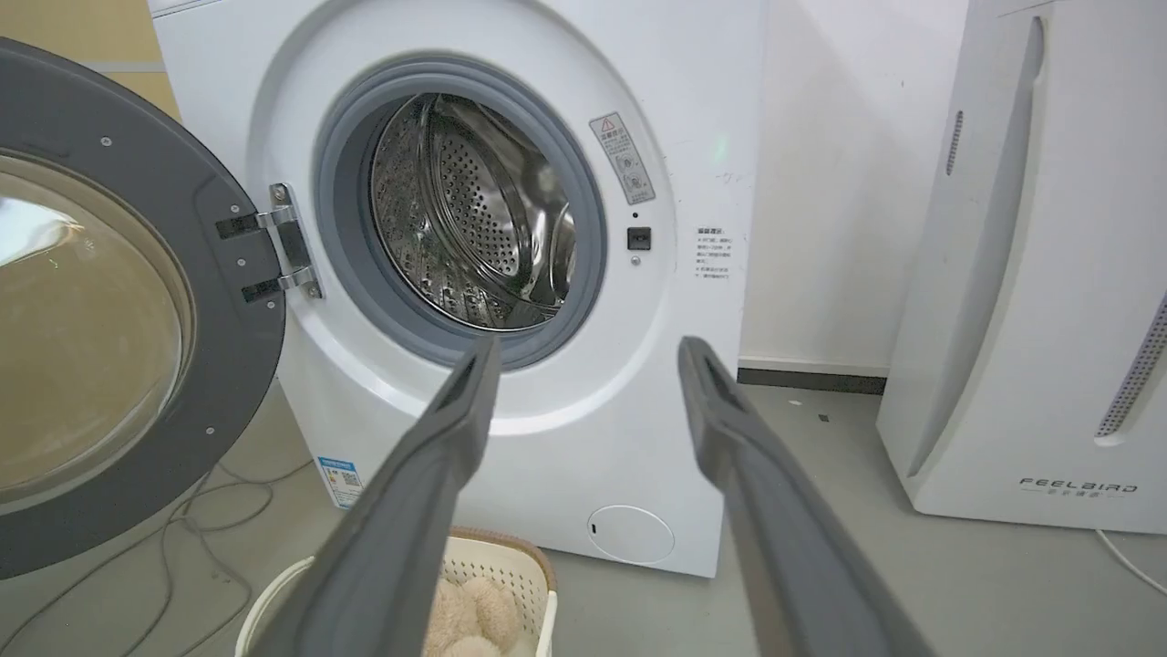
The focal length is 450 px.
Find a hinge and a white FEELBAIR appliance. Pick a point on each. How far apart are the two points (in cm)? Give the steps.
Hinge: at (297, 275), depth ~ 53.2 cm
White FEELBAIR appliance: at (1023, 411), depth ~ 53.7 cm
Gap in the image plane ~ 91.0 cm
Depth gap = 53.7 - 53.2 = 0.5 cm
Distance = sqrt(gap in the image plane**2 + depth gap**2) = sqrt(91.0**2 + 0.5**2) = 91.0 cm
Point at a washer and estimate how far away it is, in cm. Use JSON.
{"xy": [471, 170], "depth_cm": 82.7}
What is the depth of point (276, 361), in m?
0.524
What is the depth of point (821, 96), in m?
0.751
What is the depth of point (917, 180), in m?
0.763
